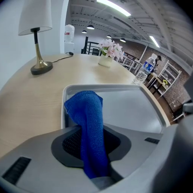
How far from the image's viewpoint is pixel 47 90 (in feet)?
0.501

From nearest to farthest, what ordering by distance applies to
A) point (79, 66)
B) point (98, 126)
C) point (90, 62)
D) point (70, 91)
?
1. point (98, 126)
2. point (70, 91)
3. point (79, 66)
4. point (90, 62)

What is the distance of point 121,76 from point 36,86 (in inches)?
18.24

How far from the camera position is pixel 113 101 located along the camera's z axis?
0.180 metres

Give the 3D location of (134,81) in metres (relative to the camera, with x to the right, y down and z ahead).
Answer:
(0.273, -0.104, 0.371)

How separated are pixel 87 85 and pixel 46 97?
136mm

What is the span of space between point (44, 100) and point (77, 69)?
0.759 feet

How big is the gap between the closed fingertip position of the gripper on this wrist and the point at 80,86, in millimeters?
105

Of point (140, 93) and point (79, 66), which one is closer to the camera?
point (140, 93)

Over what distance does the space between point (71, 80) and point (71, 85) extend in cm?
7.9

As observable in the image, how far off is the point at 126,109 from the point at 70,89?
0.601 ft

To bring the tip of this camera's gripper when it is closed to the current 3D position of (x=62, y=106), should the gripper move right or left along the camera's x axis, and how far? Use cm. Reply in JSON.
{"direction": "left", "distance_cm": 6.4}

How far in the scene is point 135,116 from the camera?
16.5 centimetres

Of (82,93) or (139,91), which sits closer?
(82,93)

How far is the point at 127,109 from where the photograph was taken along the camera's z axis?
175 millimetres

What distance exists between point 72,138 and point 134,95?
0.274m

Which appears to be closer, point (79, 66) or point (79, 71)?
point (79, 71)

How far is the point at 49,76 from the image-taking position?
19.7 centimetres

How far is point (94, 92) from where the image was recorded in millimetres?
116

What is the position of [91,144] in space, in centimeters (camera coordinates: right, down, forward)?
(-0.5, 7.1, 6.8)

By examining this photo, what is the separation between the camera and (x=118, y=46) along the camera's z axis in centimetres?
31.1

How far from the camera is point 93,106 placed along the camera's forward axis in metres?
0.095

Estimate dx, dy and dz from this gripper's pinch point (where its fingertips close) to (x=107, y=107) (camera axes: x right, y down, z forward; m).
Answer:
(0.039, -0.020, 0.049)

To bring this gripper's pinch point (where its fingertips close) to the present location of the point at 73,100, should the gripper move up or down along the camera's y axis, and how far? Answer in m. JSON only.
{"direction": "up", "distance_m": 0.044}

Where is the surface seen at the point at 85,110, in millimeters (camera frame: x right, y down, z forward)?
(-20, 26, 98)

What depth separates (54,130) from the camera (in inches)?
3.75

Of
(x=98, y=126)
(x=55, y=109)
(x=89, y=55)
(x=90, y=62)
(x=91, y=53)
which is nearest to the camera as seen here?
(x=98, y=126)
